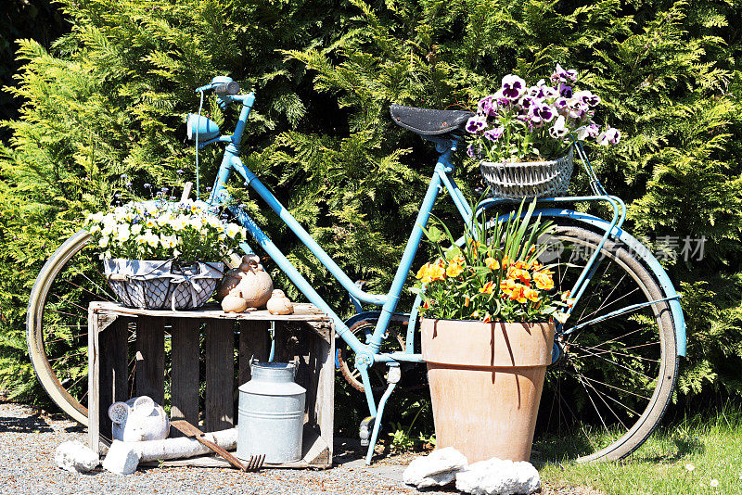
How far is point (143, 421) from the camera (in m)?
6.348
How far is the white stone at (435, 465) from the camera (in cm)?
560.5
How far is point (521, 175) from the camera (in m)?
5.918
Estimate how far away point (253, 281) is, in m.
6.500
